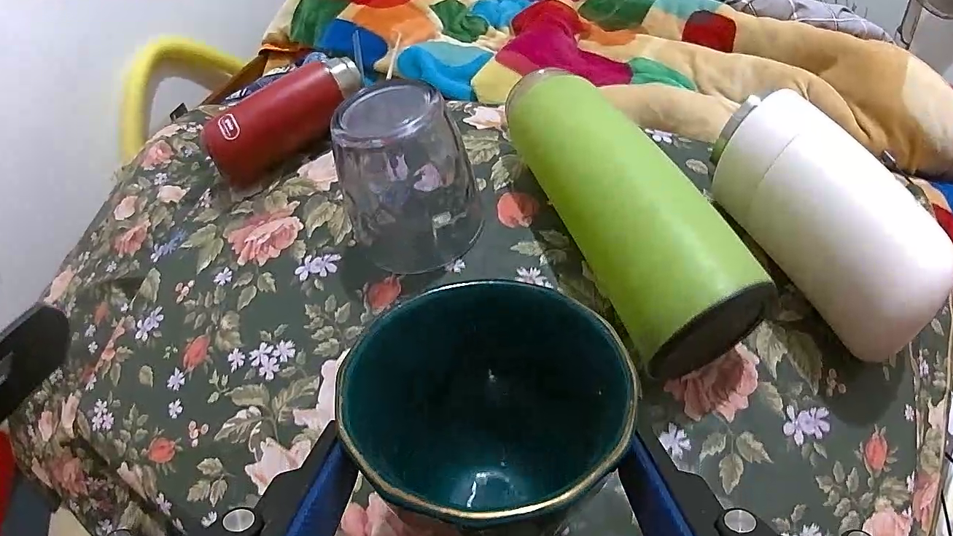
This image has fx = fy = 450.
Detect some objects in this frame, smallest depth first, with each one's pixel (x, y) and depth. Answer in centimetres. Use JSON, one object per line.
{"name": "green tumbler", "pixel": [685, 289], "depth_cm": 14.9}
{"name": "clear glass cup", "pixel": [406, 177], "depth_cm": 19.0}
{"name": "red thermos bottle", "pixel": [271, 124], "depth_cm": 27.2}
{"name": "yellow foam tube", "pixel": [133, 133], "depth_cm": 86.9}

